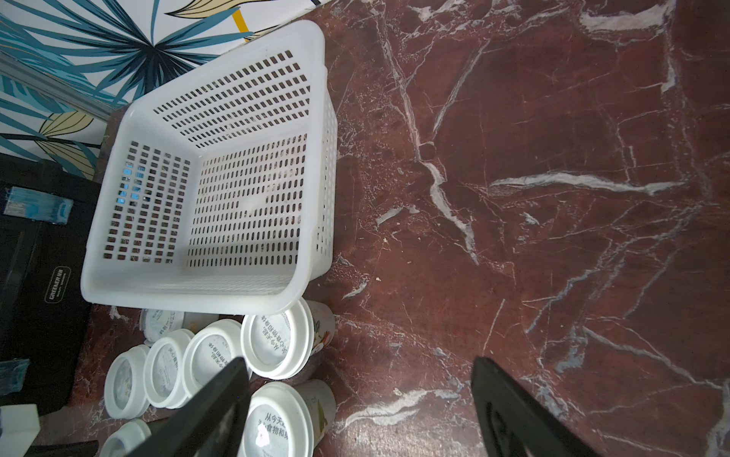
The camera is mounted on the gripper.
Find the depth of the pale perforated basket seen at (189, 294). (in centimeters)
Roughly 24.3cm.

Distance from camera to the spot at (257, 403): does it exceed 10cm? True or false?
True.

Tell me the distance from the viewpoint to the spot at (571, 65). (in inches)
Roughly 9.7in.

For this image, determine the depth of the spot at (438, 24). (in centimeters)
Roughly 31.6cm.

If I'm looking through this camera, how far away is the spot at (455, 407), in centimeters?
Roughly 22.4cm.

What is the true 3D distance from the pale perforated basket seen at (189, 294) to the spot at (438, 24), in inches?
Roughly 15.6in.

